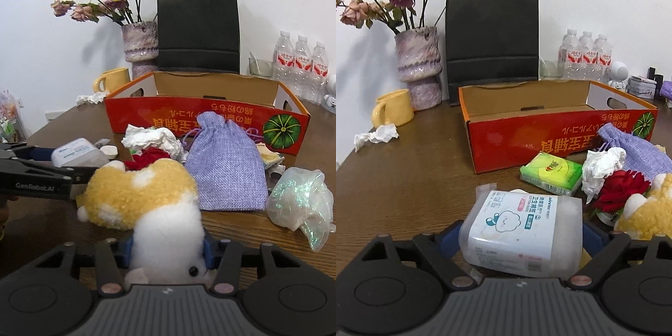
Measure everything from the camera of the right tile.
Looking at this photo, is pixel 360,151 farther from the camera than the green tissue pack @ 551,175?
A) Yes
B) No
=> A)
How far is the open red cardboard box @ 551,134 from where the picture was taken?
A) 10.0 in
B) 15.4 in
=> A)
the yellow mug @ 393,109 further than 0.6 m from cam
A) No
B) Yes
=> A)
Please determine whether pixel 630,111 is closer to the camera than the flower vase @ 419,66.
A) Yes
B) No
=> A)
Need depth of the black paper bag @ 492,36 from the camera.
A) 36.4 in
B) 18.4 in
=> B)
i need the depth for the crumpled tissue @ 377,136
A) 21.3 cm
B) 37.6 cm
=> B)
